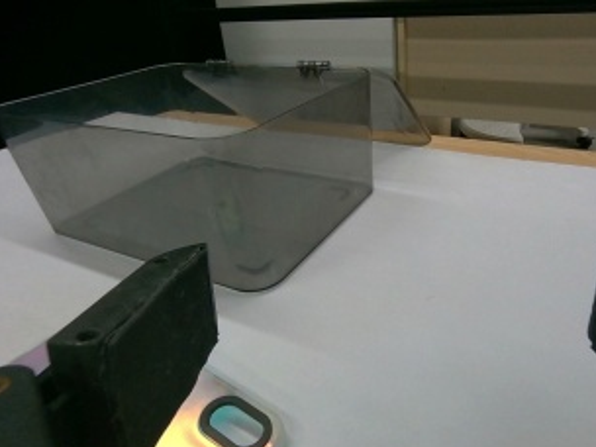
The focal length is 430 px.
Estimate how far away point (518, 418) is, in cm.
17.6
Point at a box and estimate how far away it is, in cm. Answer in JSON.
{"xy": [175, 155], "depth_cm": 21.8}
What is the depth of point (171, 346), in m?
0.075
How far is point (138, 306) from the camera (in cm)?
6.7
